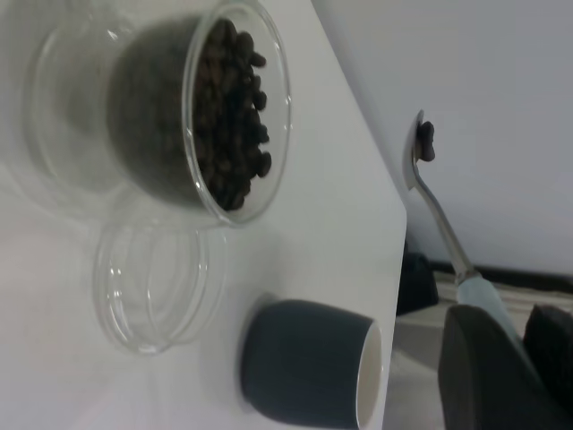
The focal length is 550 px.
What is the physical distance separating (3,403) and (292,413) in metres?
0.21

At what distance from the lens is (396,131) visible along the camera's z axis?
2.426ft

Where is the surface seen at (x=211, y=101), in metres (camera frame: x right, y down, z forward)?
(-0.031, -0.046, 0.210)

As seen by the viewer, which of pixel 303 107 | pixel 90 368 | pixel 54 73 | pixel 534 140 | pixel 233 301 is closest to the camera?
pixel 54 73

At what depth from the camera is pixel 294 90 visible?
0.47 meters

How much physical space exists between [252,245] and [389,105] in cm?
35.0

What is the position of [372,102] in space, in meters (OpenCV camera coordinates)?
(0.099, -0.148, 0.683)

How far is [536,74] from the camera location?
1.913ft

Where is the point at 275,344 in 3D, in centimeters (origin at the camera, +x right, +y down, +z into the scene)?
(-1.3, 8.9, 39.6)

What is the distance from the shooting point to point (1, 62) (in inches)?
8.09

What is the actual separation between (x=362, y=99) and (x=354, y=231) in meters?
0.16

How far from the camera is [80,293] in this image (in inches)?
9.93

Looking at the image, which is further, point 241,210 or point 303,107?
point 303,107

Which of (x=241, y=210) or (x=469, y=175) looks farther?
(x=469, y=175)

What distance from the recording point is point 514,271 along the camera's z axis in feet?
4.07

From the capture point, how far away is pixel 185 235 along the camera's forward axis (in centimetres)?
32.7

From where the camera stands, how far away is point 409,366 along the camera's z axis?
1140 millimetres

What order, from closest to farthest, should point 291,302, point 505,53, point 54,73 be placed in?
point 54,73, point 291,302, point 505,53

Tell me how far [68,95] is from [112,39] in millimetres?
39

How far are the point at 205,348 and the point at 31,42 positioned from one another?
0.21 metres

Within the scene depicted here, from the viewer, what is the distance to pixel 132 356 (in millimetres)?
291

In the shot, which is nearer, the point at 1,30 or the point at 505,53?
the point at 1,30

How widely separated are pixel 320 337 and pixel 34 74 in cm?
25.2
